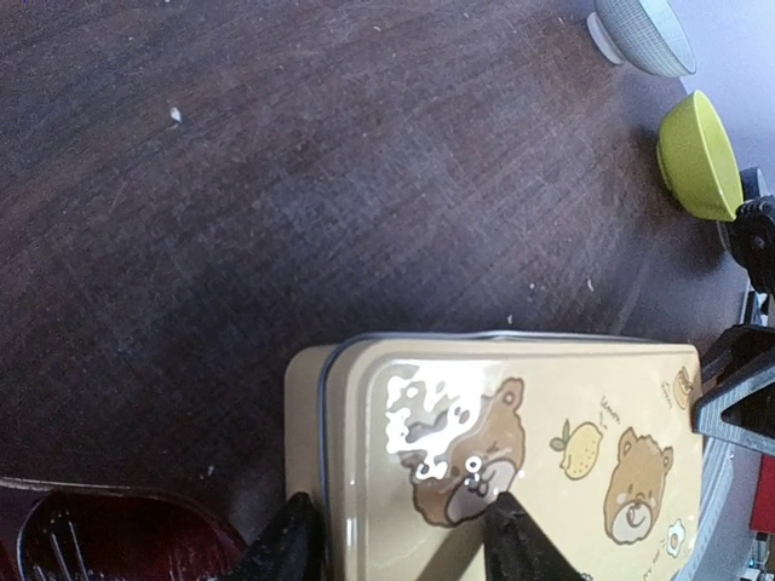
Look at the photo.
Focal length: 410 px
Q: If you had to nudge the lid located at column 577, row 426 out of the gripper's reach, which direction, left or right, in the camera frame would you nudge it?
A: right
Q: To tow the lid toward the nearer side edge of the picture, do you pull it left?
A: no
